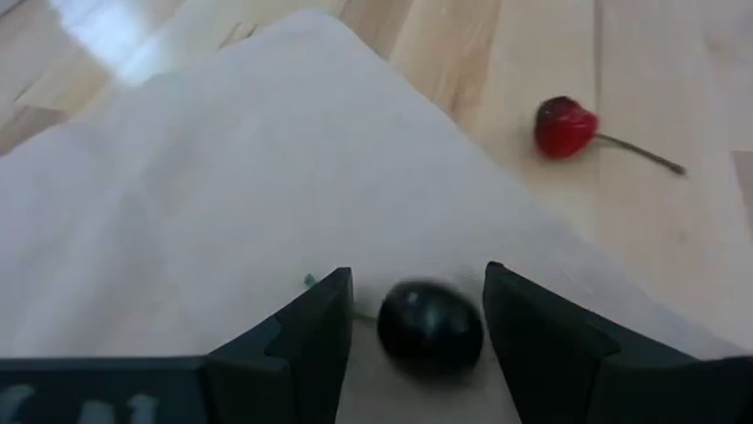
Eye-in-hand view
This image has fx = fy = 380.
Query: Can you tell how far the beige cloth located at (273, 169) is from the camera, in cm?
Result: 14.4 cm.
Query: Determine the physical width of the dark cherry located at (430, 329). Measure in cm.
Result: 2.6 cm.
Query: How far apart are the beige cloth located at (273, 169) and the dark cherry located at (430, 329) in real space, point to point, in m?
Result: 0.088 m.
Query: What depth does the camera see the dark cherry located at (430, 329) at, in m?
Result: 0.089 m.
